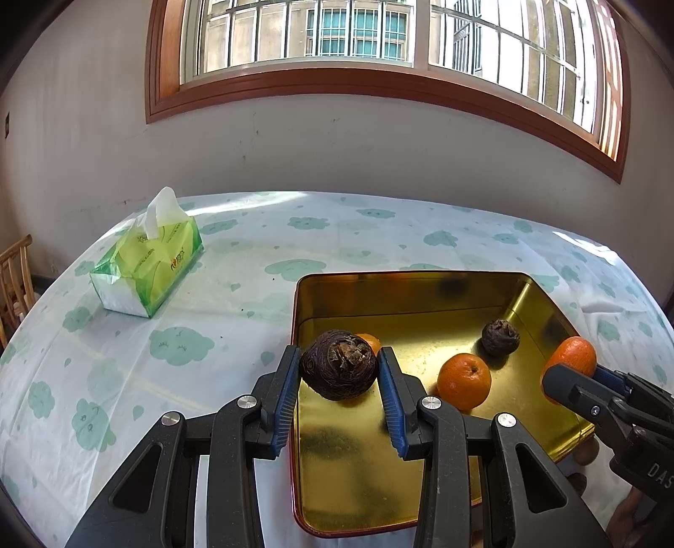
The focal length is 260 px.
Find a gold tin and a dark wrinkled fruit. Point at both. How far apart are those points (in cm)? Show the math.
Gold tin: pixel (352, 484), depth ~ 12.1 cm
Dark wrinkled fruit: pixel (338, 366), depth ~ 10.6 cm
Offset in the image plane ~ 8.5 cm
Depth offset = 12.1 - 10.6 = 1.5 cm
Straight-line distance = sqrt(offset in the image plane**2 + depth offset**2) = sqrt(8.5**2 + 1.5**2) = 8.6 cm
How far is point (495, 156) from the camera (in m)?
0.502
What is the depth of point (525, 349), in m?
0.202
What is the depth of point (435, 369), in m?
0.191
